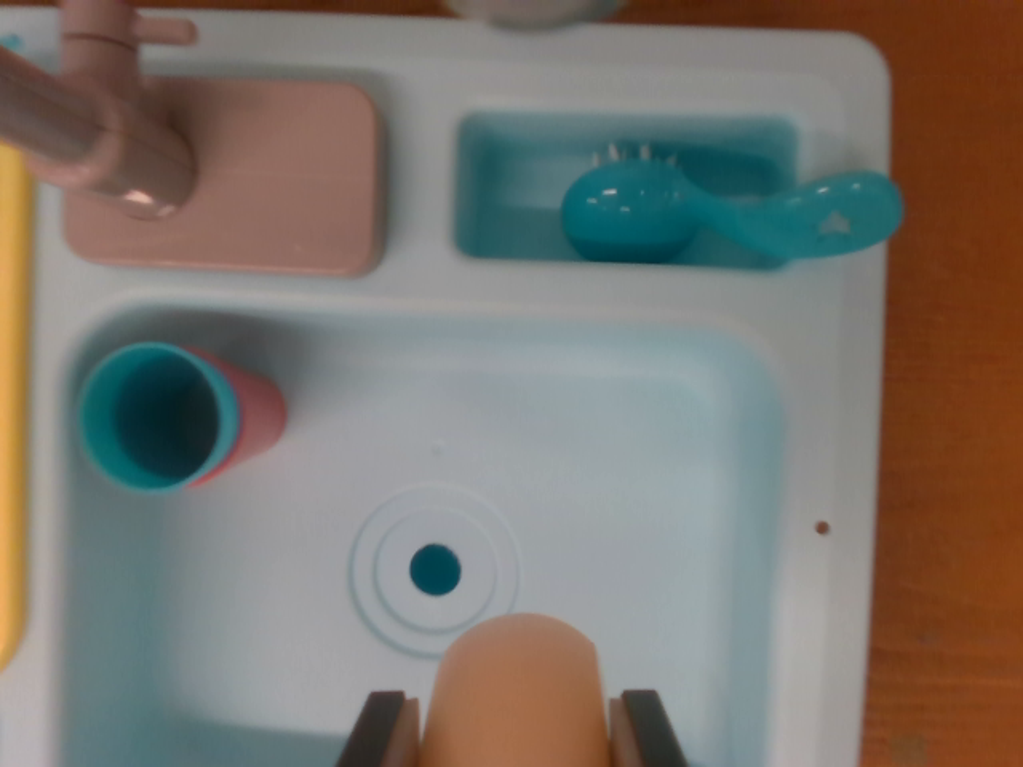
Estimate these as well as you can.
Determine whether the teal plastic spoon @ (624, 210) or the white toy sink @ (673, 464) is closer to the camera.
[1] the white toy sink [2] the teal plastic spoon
[2] the teal plastic spoon
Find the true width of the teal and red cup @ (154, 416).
4 centimetres
